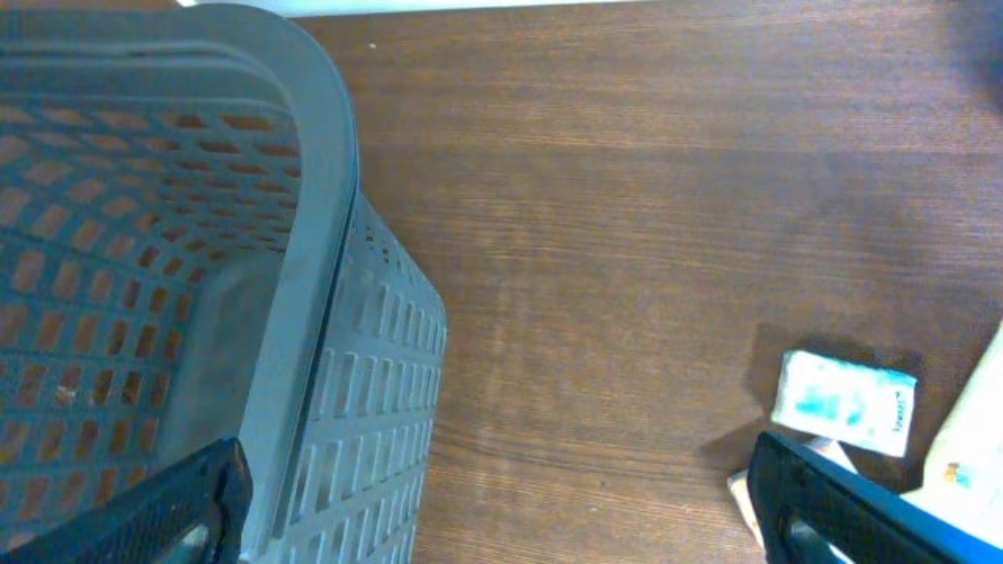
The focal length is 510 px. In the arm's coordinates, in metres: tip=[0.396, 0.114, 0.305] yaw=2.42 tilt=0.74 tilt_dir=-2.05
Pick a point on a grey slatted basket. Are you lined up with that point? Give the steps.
Grey slatted basket: at (221, 303)
Where the gripper would land if lowered vertically: (586, 428)
Offset right in the image ≈ -0.317 m
Offset up in the image ≈ 0.102 m
Image right, in the arm's axes = (cos(yaw), sin(yaw)) = (cos(2.42), sin(2.42)) = (-0.751, 0.661)
Image up, in the arm's axes = (-sin(yaw), cos(yaw)) = (-0.661, -0.751)
Move = offset right × image right + offset up × image up = -0.317 × (-0.751, 0.661) + 0.102 × (-0.661, -0.751) = (0.171, -0.286) m
Goal = tip + move = (0.396, 0.114) + (0.171, -0.286) = (0.567, -0.172) m
Length of the move = √(0.171² + (-0.286)²) = 0.333 m
Lined up (within 0.02 m)? 0.333 ≥ 0.02, so no
